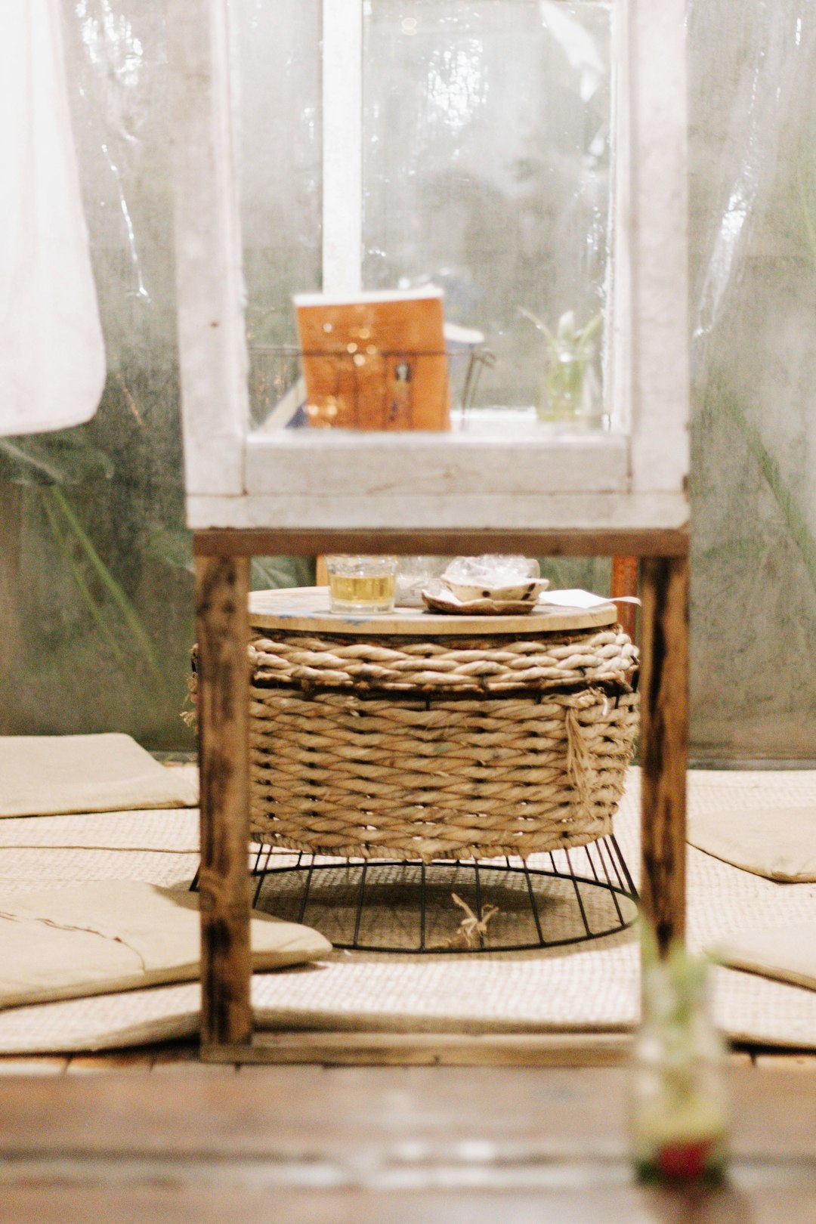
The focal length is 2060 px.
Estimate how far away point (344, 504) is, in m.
1.975
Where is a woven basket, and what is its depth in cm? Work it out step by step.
Position in the image: (440, 740)
Edge pixels: (253, 752), (635, 730)
Span in pixels = sqrt((635 - 253)^2 + (752 - 730)^2) = 383 px
Actual span ≈ 43.1 cm
Distance from the camera = focal length * actual span / span in pixels = 2060 * 43.1 / 383 = 231.8 cm
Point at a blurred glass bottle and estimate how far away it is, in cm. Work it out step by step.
Position in the image: (678, 1076)
Edge pixels: (675, 949), (683, 1182)
Span in pixels = sqrt((683 - 675)^2 + (1182 - 949)^2) = 233 px
Actual span ≈ 15.5 cm
Distance from the camera = focal length * actual span / span in pixels = 2060 * 15.5 / 233 = 137.0 cm
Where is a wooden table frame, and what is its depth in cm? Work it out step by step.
Position in the image: (234, 760)
Edge pixels: (201, 870), (685, 617)
Span in pixels = sqrt((685 - 201)^2 + (870 - 617)^2) = 546 px
Actual span ≈ 52.5 cm
Distance from the camera = focal length * actual span / span in pixels = 2060 * 52.5 / 546 = 198.1 cm
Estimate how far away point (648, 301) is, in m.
1.935
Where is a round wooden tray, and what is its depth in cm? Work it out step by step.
Position in the image: (411, 619)
Edge pixels: (250, 612), (613, 623)
Span in pixels = sqrt((613 - 250)^2 + (623 - 612)^2) = 363 px
Actual span ≈ 41.7 cm
Distance from the camera = focal length * actual span / span in pixels = 2060 * 41.7 / 363 = 236.6 cm
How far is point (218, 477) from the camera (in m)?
1.976
